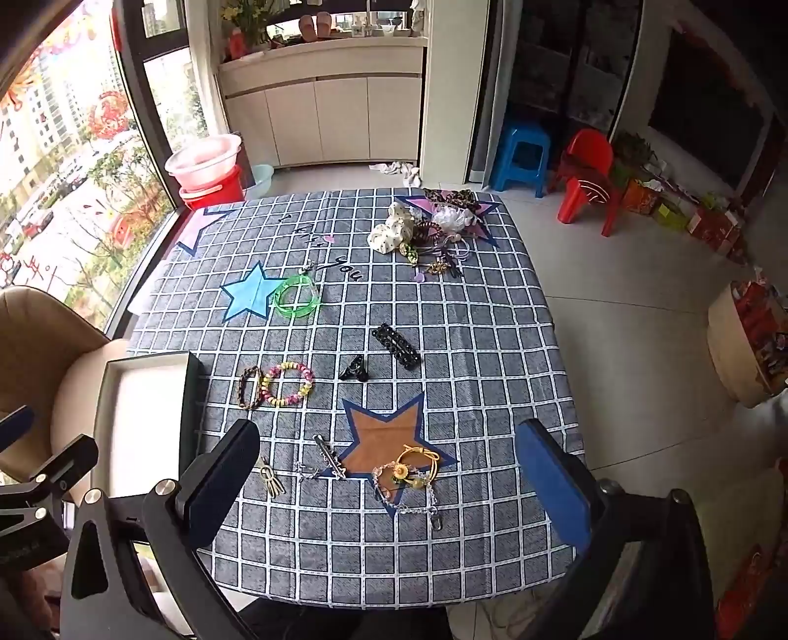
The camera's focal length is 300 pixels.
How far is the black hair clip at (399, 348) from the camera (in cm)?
45.0
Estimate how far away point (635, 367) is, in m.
1.021
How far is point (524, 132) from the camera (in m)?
1.279
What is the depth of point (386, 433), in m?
0.371
